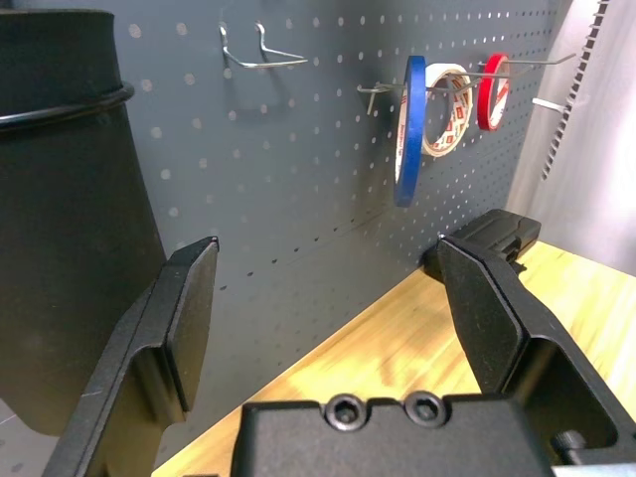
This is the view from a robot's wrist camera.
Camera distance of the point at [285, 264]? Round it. That's 31 cm.
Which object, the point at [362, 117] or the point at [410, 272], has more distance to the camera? Farther: the point at [410, 272]
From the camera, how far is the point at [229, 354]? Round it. The point at [229, 354] sits about 30 cm away.
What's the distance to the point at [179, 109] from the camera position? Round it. About 21 cm.
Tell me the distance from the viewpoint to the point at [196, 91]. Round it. Roughly 21 cm.
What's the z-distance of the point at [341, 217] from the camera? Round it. It's 34 cm away.
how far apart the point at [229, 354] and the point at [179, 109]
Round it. About 18 cm apart.
